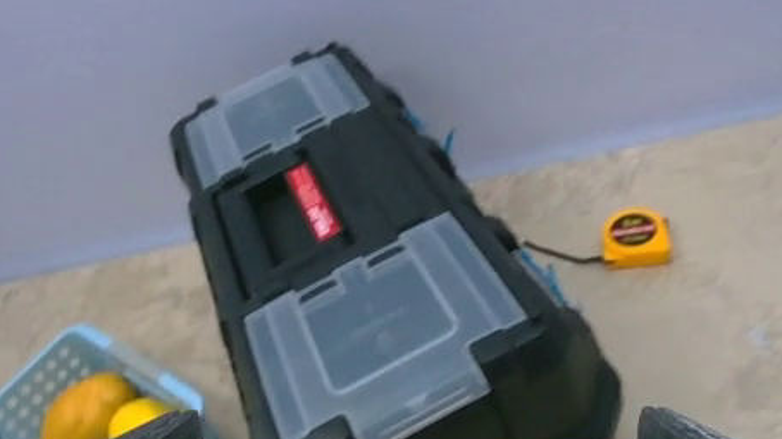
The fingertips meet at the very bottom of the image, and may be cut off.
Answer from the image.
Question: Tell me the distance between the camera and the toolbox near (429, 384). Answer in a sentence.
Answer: The estimated depth of the toolbox near (429, 384) from the camera is 37.6 cm.

